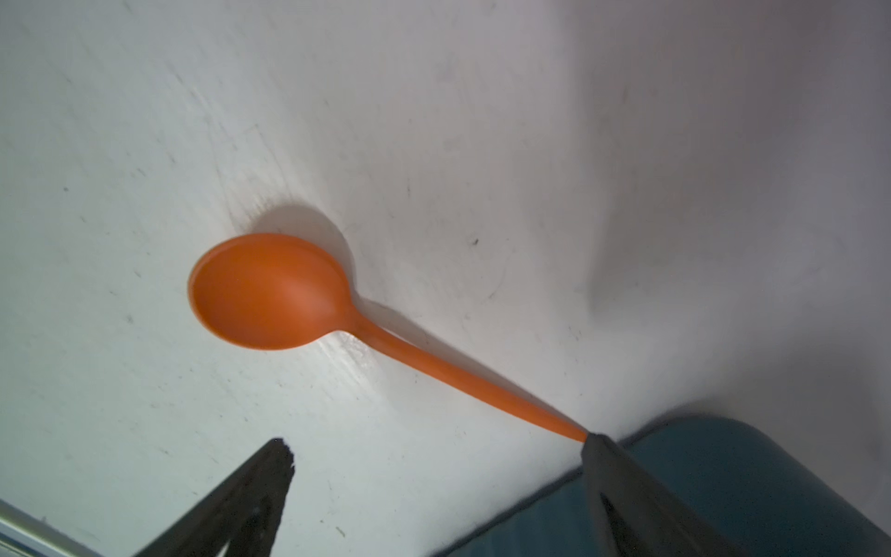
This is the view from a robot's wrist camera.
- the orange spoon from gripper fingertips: 7.0 cm
